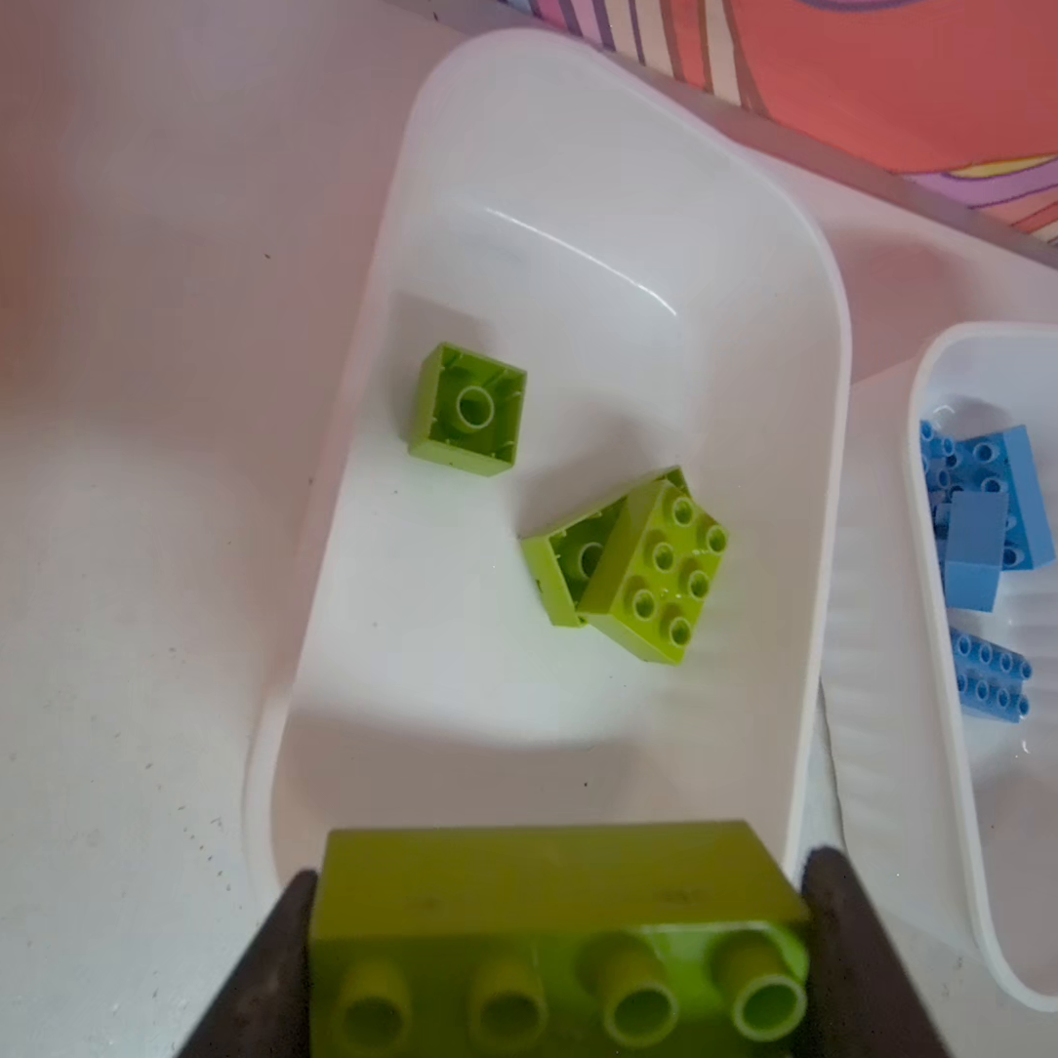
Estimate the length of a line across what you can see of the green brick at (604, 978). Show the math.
Real size ≈ 5.8 cm
Opposite edges: (309, 978), (808, 978)
Size in the image = 808 - 309 = 499 px
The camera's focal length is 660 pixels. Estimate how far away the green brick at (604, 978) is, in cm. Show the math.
Depth = focal length * real size / size in the image = 660 * 5.8 / 499 = 7.7 cm
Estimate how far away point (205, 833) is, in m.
0.195
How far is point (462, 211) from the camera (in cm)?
23.1
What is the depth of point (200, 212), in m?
0.208
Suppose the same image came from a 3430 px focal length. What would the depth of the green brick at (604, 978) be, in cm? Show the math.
Depth = focal length * real size / size in the image = 3430 * 5.8 / 499 = 39.9 cm
